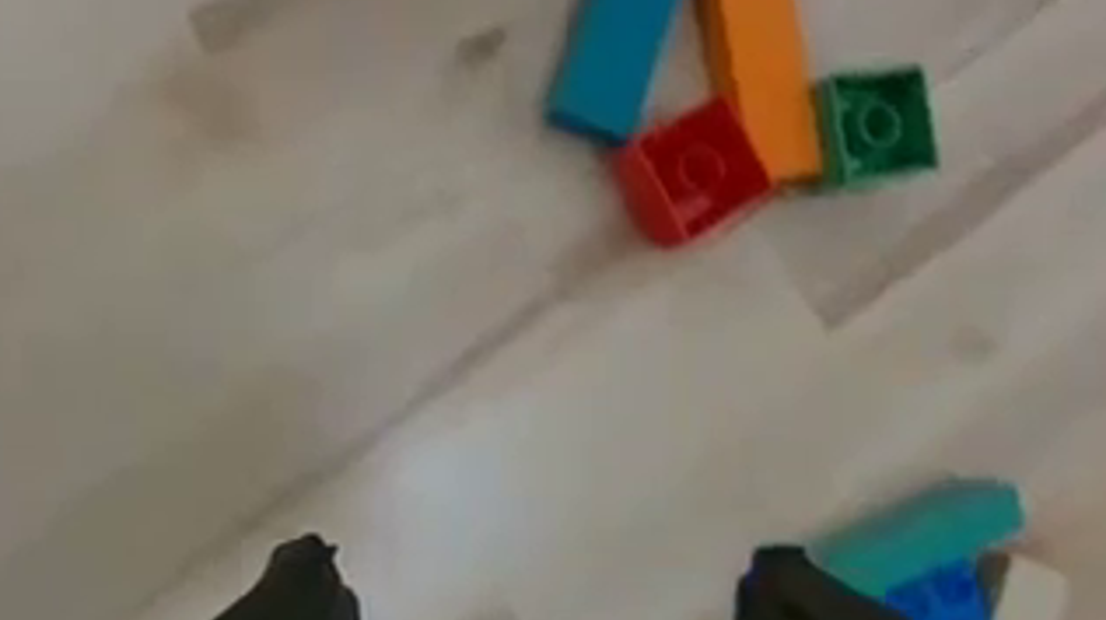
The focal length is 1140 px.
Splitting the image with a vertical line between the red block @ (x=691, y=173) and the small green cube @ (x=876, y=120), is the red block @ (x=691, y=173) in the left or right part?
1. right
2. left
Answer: 2.
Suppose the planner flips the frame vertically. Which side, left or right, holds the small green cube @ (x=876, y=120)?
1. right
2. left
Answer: 1.
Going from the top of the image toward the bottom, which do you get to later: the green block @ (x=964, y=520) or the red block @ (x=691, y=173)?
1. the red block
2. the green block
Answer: 2.
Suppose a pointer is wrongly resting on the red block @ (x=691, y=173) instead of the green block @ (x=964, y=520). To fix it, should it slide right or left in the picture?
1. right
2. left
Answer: 1.
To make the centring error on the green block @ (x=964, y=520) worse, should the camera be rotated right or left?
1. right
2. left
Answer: 2.
